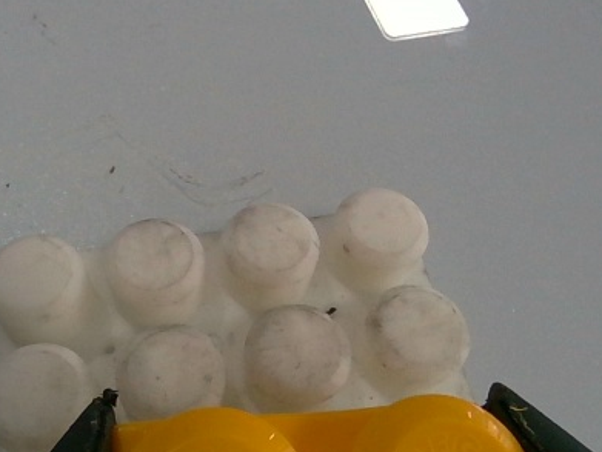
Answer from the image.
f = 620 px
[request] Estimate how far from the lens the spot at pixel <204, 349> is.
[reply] Estimated at 0.145 m.
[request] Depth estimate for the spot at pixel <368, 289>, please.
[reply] Looks like 0.161 m.
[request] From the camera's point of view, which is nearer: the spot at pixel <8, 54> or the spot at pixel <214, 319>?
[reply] the spot at pixel <214, 319>
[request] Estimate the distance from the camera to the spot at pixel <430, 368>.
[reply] The depth is 0.147 m.
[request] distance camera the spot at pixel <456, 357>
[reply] Estimated at 0.150 m.
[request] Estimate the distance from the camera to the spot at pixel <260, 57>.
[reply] That's 0.244 m.
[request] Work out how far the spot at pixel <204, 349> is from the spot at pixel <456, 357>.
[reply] Approximately 0.060 m.
